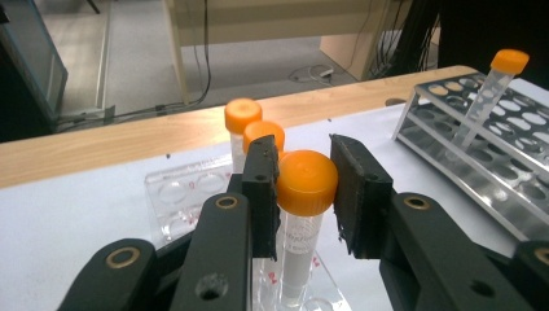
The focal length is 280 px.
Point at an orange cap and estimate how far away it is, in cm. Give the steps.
Pixel: (242, 108)
Endpoints: (226, 125), (255, 102)
Apparent span = √((255 - 226)² + (125 - 102)²) = 37 px
Actual span ≈ 2.1 cm
Distance from the camera = focal length × actual span / apparent span = 280 × 2.1 / 37 = 15.9 cm
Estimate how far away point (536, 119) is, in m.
0.253
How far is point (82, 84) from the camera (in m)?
1.657
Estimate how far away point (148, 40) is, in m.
2.211
